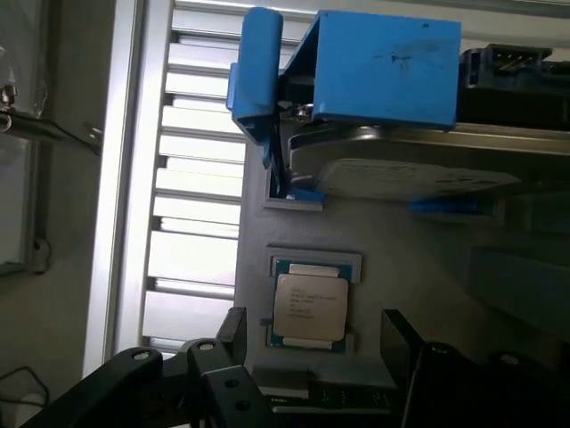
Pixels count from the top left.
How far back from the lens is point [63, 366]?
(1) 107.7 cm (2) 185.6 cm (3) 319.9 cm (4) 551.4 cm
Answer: (1)
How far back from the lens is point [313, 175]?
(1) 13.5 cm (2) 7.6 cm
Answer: (1)
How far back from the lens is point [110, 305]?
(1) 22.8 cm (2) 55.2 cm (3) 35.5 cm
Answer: (1)
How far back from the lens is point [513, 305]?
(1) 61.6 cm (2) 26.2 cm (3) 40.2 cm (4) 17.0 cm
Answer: (4)
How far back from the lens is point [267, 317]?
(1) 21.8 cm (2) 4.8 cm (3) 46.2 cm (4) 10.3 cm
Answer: (1)
